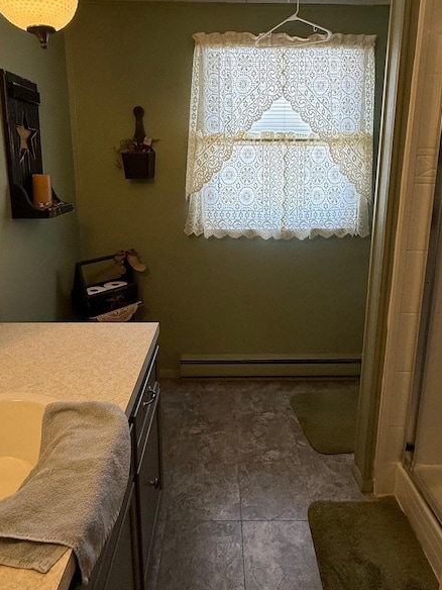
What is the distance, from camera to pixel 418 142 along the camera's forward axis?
1.40 m

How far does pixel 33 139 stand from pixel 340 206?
1.72 metres

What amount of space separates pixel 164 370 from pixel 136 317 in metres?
0.45

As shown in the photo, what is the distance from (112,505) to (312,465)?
150cm

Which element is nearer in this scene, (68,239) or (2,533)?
(2,533)

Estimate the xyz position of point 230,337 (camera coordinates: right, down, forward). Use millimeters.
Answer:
(66, 269, 2729)

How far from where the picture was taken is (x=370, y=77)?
2140mm

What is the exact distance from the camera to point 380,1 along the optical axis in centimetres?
205

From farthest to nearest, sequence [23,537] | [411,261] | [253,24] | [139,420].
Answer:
[253,24]
[411,261]
[139,420]
[23,537]

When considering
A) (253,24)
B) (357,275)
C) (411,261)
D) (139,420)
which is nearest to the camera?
(139,420)

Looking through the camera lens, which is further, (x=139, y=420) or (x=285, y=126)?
(x=285, y=126)

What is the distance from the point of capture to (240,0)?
2040mm

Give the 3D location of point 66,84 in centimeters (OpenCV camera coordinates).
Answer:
(-89, -121, 216)

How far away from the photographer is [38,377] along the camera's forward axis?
1.16 m

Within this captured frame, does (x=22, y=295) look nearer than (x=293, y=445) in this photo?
Yes

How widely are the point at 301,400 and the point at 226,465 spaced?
0.69 meters

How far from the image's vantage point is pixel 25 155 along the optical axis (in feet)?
5.50

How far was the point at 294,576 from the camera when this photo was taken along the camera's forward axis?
159 centimetres

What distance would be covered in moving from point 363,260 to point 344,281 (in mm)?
183

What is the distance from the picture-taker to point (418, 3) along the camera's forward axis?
1263 millimetres

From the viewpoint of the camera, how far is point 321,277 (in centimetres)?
259

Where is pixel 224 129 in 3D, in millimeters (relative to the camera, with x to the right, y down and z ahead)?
(21, -966, 2226)

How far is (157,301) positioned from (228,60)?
1.53 metres
